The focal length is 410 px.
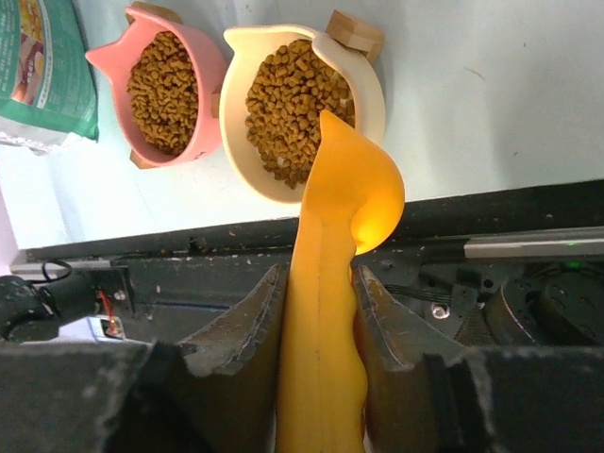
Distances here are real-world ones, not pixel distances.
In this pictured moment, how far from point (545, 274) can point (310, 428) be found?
0.714 feet

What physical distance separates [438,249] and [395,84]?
12.4 centimetres

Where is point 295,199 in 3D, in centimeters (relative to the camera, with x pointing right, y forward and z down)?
(-0.4, 30.3, -2.0)

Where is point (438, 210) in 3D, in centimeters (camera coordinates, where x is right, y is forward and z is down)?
(10.2, 29.7, -1.2)

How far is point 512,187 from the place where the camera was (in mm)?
259

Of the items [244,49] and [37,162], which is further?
[37,162]

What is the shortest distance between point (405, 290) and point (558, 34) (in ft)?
0.647

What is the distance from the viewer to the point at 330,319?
109 mm

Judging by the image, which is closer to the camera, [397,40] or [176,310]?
[397,40]

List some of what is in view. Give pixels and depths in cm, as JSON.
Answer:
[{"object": "pink bowl", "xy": [137, 66], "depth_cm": 39.3}, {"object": "orange scoop", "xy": [344, 208], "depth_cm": 16.4}]

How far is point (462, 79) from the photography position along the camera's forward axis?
0.863 ft

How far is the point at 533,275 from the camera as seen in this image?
251mm

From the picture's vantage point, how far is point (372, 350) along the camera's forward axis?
0.289 feet

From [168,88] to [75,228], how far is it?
361 mm

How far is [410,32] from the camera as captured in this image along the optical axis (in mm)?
276

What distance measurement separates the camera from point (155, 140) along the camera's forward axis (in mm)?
397

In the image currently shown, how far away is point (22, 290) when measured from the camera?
0.521m

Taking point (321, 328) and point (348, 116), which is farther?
point (348, 116)
